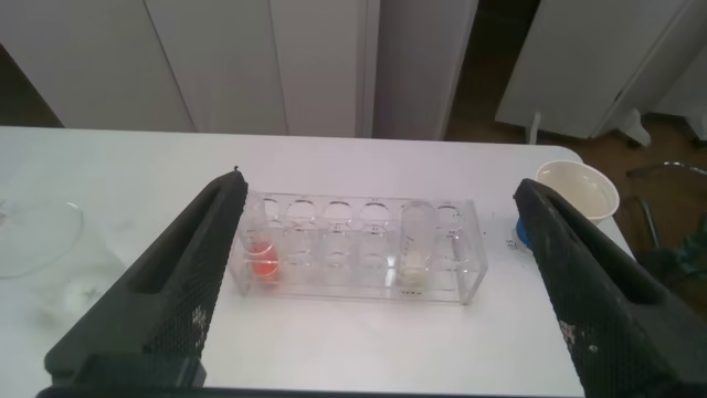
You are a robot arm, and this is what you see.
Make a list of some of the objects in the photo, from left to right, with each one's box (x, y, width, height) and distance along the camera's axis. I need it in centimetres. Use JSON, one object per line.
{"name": "clear acrylic tube rack", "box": [228, 192, 259, 112], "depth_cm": 33.3}
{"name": "clear plastic vial", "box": [238, 190, 40, 92], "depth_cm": 33.7}
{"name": "clear plastic vial", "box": [397, 201, 39, 86], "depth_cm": 29.1}
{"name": "white paper cup", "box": [536, 160, 84, 64], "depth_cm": 35.0}

